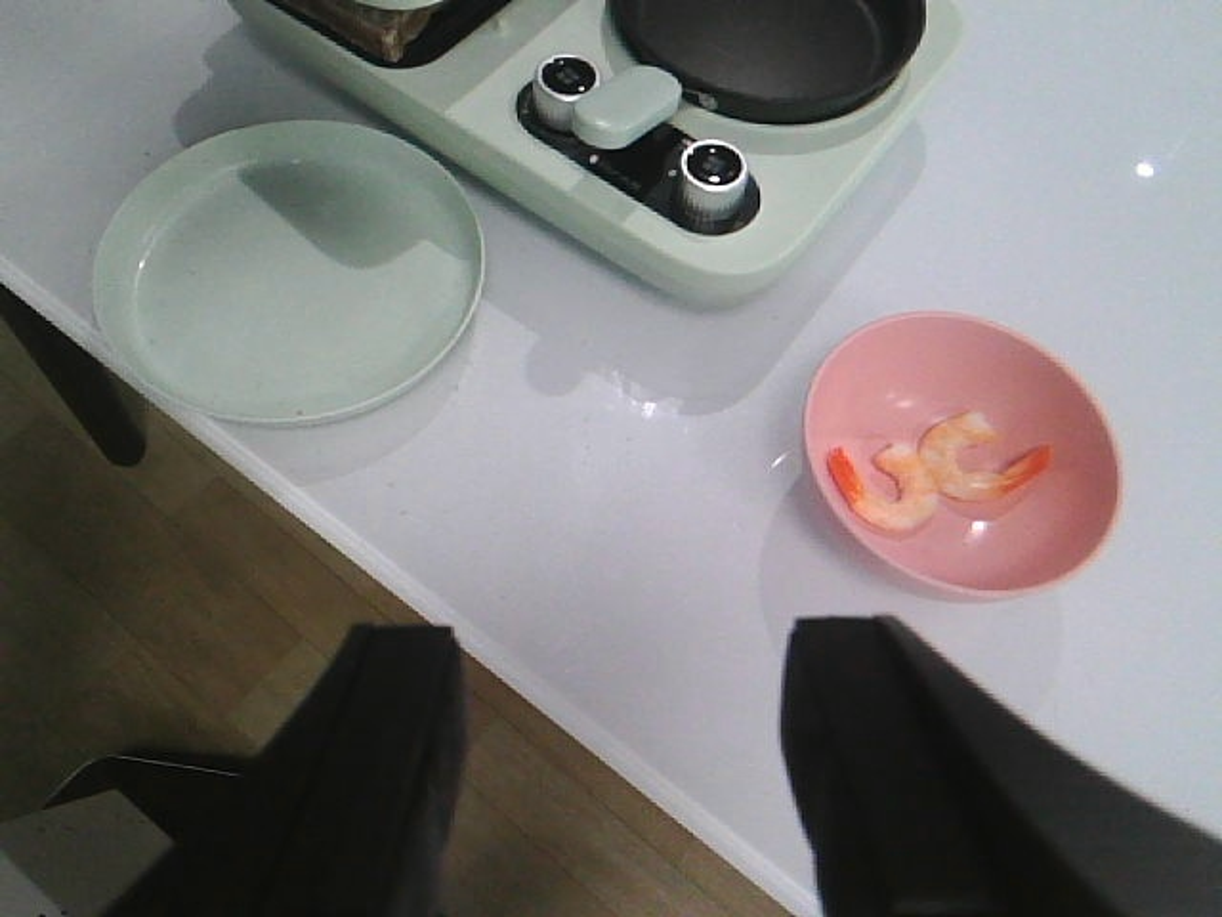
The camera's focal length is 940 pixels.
Wider than 8 centimetres? I mean the pale green plate at (291, 272).
=> yes
How long would a straight line from the shrimp at (902, 514) to the pale green plate at (291, 272) be? No need to be exact. Tell me briefly.
=> About 32 centimetres, straight-line.
